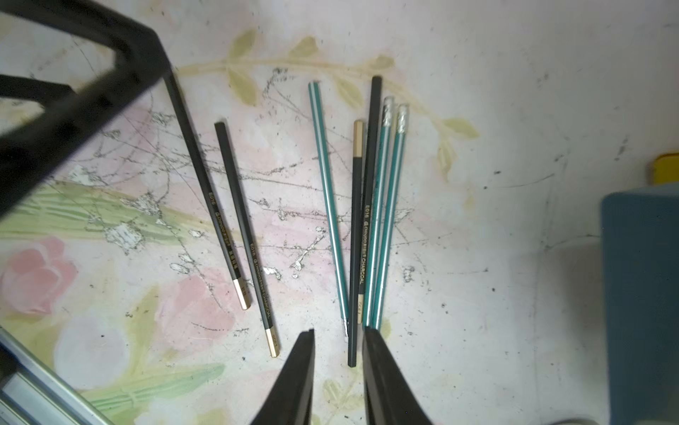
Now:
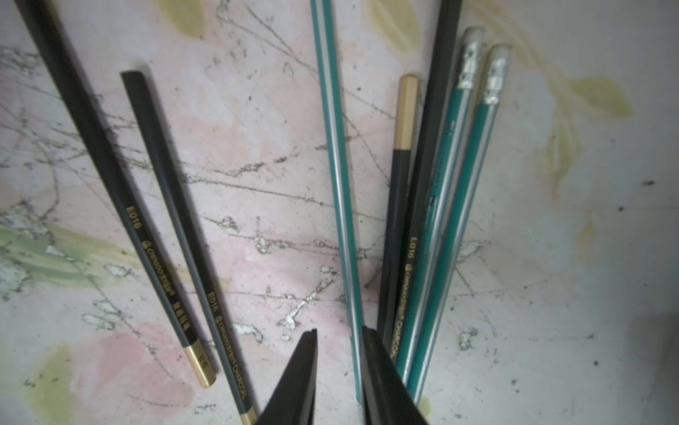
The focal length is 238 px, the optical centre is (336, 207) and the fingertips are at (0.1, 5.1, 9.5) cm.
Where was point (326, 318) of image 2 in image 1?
[320, 261]
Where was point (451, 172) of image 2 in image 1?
[384, 168]
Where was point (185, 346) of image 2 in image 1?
[233, 279]
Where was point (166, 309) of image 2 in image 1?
[224, 254]
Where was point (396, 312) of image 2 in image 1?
[360, 253]
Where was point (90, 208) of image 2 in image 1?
[185, 195]
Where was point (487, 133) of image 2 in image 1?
[401, 147]
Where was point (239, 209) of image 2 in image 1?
[269, 193]
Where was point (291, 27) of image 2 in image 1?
[299, 99]
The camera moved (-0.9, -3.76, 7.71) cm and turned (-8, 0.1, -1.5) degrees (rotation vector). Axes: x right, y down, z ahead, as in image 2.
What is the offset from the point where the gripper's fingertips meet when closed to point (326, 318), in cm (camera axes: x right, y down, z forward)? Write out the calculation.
Same point in image 1: (320, 261)
Lens distortion: small
Corrected for the turn = (320, 261) rotated by (8, -0.1, 1.5) degrees = (319, 226)
Shift in y = 226 − 318 = -92 px
Pixels from centre = 226 − 207 = 19 px
Depth = (focal length × move down − pixels from centre × move ahead) ÷ shift = (238 × (-3.76) − 19 × 7.71) ÷ (-92) = (-894.88 − 146.49) ÷ (-92) = -1041.37 ÷ (-92) = 11.3 cm
Right of the camera ≈ -0.5 cm
Down from the camera ≈ 4.9 cm
Offset = (right, down, depth) − fingertips = (-0.5, 4.9, 11.3) − (0.1, 5.1, 9.5) = (-0.6, -0.2, 1.8) cm
Between the fingers? no
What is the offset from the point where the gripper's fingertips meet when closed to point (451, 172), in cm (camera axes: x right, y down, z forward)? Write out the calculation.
Same point in image 1: (384, 168)
Lens distortion: small
Corrected for the turn = (384, 168) rotated by (8, -0.1, 1.5) degrees = (387, 134)
Shift in x = 387 − 451 = -64 px
Pixels from centre = 387 − 336 = 51 px
Depth = (focal length × move right − pixels from centre × move ahead) ÷ shift = (238 × (-0.9) − 51 × 7.71) ÷ (-64) = (-214.2 − 393.21) ÷ (-64) = -607.41 ÷ (-64) = 9.5 cm
Right of the camera = (x − centre x) × depth ÷ focal length = (451 − 336) × 9.5 ÷ 238 = 4.6 cm
Down from the camera = (y − centre y) × depth ÷ focal length = (172 − 207) × 9.5 ÷ 238 = -1.4 cm
Offset = (right, down, depth) − fingertips = (4.6, -1.4, 9.5) − (0.1, 5.1, 9.5) = (4.5, -6.5, 0.0) cm
Between the fingers? no
